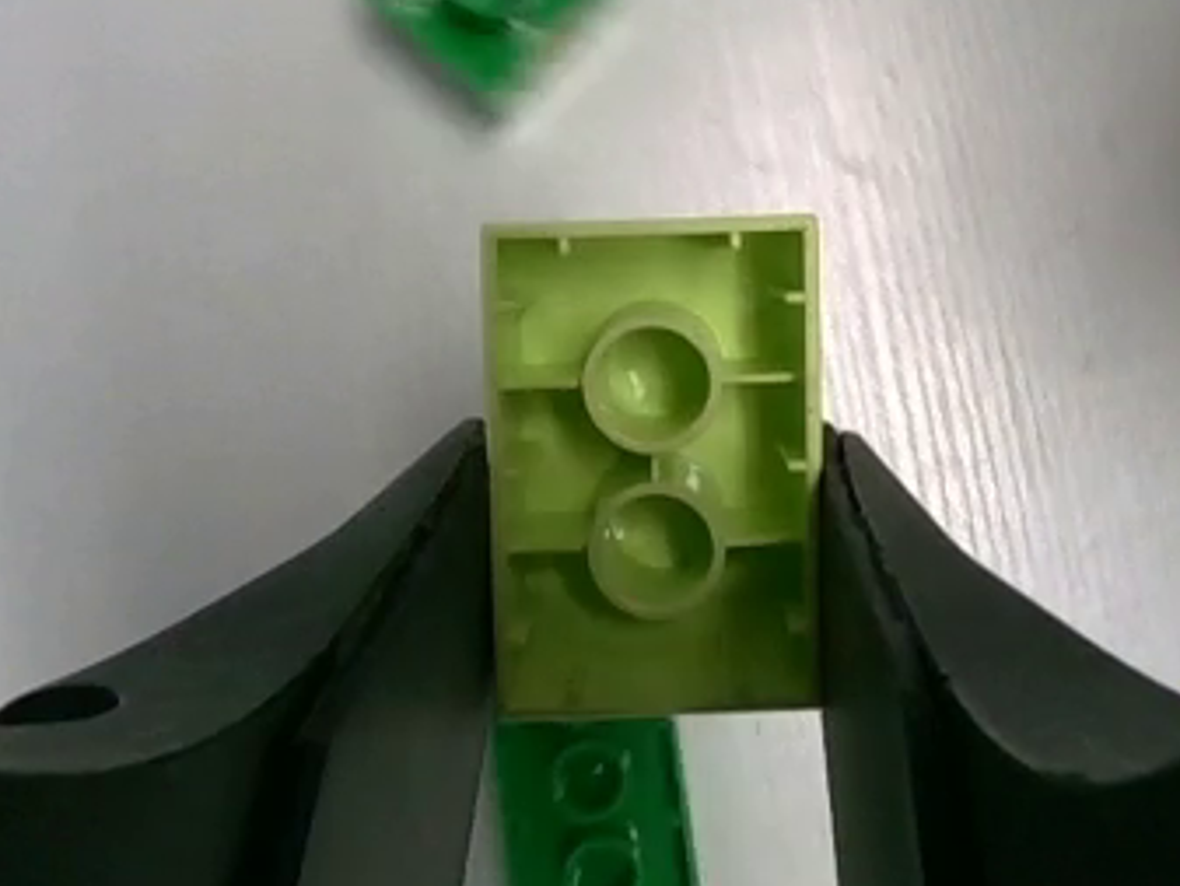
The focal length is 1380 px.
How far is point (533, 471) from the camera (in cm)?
13.2
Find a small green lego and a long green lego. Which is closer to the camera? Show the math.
Small green lego: at (600, 863), depth ≈ 22.5 cm
Long green lego: at (656, 355), depth ≈ 13.2 cm
Compare the depths: 13.2 < 22.5
Closer to the camera: long green lego
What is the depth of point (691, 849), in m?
0.224
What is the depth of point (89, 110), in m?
0.233
